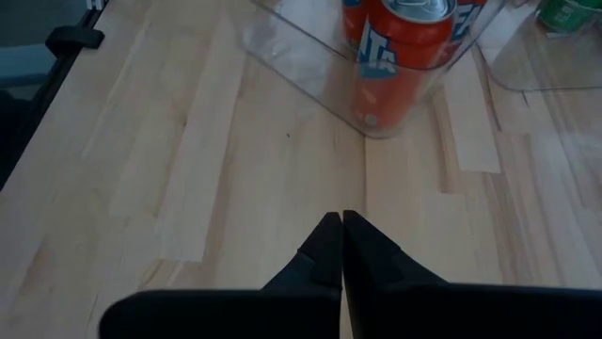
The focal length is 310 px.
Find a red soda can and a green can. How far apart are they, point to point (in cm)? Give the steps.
Red soda can: pixel (408, 28), depth ~ 20.4 cm
Green can: pixel (565, 14), depth ~ 36.9 cm
Offset across the image ~ 26.5 cm
Depth offset = 36.9 - 20.4 = 16.5 cm
Straight-line distance = sqrt(offset across the image**2 + depth offset**2) = sqrt(26.5**2 + 16.5**2) = 31.2 cm
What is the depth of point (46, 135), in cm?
31.0
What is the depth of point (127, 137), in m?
0.311
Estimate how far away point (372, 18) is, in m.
0.220
